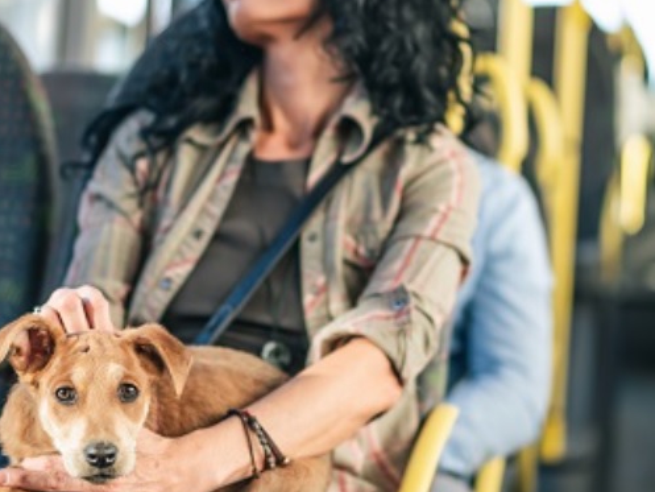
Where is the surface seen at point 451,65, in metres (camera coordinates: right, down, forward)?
(0.14, -0.20, 1.86)

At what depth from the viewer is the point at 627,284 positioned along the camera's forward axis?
27.1 ft

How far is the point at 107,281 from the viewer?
5.53ft

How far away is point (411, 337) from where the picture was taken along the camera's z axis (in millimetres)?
1566

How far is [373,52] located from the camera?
1.76 meters

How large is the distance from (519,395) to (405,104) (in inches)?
27.2

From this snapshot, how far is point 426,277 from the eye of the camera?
5.30 ft

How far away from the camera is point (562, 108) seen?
459 cm

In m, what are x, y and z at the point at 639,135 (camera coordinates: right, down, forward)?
(1.58, -0.56, 8.31)

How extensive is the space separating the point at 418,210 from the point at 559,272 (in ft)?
8.81

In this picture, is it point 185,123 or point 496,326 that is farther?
point 496,326

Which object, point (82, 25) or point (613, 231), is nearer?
point (82, 25)

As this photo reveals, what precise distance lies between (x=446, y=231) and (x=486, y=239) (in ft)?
2.61

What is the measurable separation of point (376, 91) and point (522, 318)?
707 mm

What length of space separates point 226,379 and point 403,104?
1.39 feet

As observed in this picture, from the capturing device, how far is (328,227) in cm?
166

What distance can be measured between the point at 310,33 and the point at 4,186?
40 centimetres

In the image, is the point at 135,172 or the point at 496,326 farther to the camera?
the point at 496,326

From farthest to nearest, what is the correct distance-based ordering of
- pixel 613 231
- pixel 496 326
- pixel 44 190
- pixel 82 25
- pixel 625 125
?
pixel 625 125, pixel 613 231, pixel 82 25, pixel 496 326, pixel 44 190

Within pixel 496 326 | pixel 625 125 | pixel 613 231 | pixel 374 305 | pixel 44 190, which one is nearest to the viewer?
pixel 374 305

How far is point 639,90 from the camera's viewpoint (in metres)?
8.29

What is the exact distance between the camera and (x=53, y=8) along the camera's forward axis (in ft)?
13.1

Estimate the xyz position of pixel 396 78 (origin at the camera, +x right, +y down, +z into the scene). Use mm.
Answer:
(74, -180, 1762)
